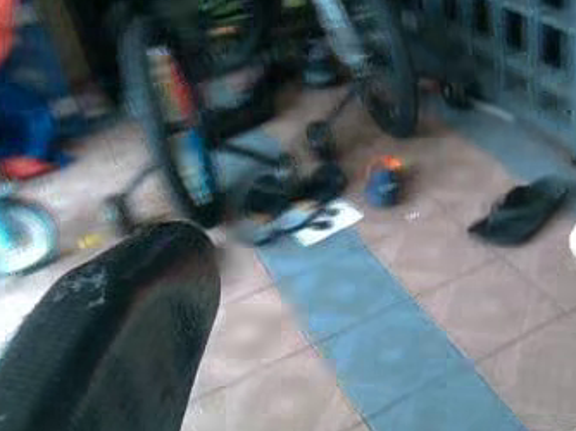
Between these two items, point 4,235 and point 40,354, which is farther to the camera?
point 4,235

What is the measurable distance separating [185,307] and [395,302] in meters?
1.142

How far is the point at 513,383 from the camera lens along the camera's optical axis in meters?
1.023

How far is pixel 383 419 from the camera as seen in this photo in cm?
104.2

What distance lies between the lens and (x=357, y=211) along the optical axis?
1418mm

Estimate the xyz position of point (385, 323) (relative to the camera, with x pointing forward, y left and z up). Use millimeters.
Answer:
(1178, -166, -183)

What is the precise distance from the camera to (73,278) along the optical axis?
0.081m

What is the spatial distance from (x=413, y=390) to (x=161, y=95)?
68.7 cm

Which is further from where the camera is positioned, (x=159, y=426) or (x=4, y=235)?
(x=4, y=235)

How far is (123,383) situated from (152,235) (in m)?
0.025

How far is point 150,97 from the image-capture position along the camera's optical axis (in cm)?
128.8

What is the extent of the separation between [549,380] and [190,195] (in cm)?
72.7

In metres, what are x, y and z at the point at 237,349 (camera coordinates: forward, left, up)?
(1.226, 0.084, -0.230)

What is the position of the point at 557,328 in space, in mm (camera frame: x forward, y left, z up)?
(1074, -433, -183)

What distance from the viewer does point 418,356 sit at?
3.641 feet

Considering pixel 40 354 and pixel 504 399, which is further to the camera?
pixel 504 399

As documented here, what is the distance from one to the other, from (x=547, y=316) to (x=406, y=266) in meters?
0.278

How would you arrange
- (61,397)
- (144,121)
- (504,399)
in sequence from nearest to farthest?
(61,397), (504,399), (144,121)

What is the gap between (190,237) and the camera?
96 mm

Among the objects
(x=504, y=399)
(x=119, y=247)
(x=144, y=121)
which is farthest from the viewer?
(x=144, y=121)

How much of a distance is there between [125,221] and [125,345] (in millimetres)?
1470

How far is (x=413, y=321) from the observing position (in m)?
1.164

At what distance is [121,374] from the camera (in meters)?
0.073
